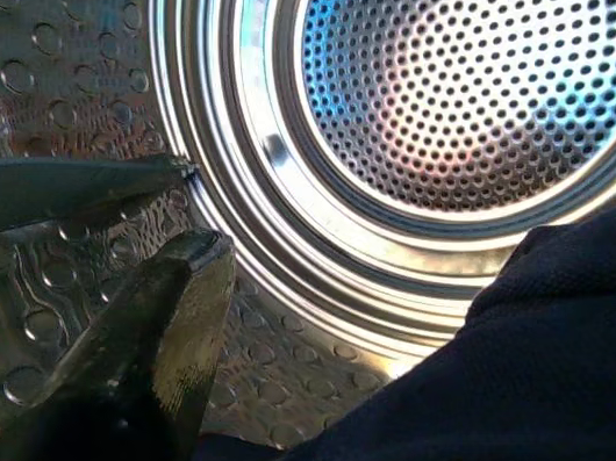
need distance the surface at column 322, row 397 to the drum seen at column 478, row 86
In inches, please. 12.7 in
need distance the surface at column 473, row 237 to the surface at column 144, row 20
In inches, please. 15.1 in
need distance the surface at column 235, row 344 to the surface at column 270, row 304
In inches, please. 2.4 in
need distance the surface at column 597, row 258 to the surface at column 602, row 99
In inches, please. 16.6 in
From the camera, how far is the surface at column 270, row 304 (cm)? 47.2 cm
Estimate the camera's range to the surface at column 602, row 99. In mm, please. 409 mm
